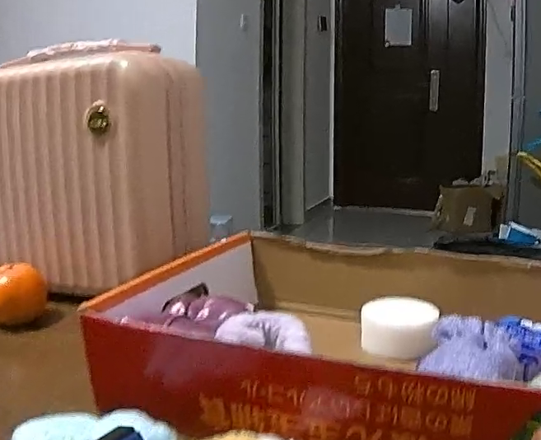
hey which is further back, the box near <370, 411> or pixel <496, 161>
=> Pixel <496, 161> sits farther back.
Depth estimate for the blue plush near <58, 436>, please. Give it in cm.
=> The camera is 27.9 centimeters from the blue plush near <58, 436>.
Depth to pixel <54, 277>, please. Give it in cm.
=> Somewhere near 58.7 centimeters.
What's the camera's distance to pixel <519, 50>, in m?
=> Around 2.719 meters.
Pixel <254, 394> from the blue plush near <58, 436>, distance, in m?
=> That's roughly 0.106 meters.
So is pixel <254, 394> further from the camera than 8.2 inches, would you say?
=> yes
